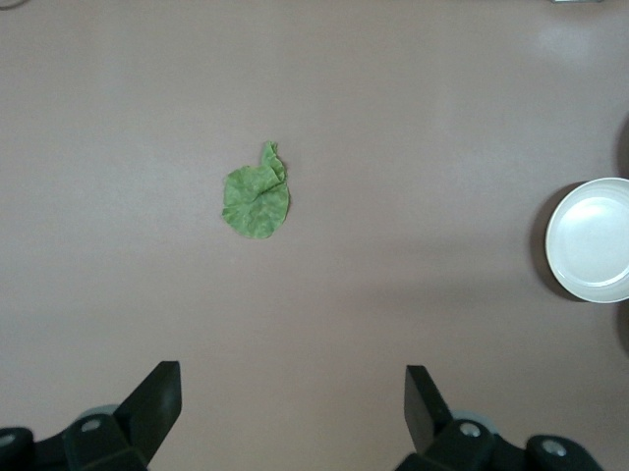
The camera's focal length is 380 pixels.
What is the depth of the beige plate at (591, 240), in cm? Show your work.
Real size ~ 18.6 cm
Edges: (586, 183), (586, 300)
Apparent size = 300 - 183 = 117 px
Depth = focal length * real size / apparent size = 380 * 18.6 / 117 = 60.4 cm
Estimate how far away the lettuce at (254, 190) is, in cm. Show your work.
Real size ~ 10.1 cm
Edges: (223, 190), (288, 190)
Apparent size = 288 - 223 = 65 px
Depth = focal length * real size / apparent size = 380 * 10.1 / 65 = 59.0 cm
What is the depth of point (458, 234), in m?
0.611
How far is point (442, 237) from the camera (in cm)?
61.1
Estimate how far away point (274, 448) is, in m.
0.631
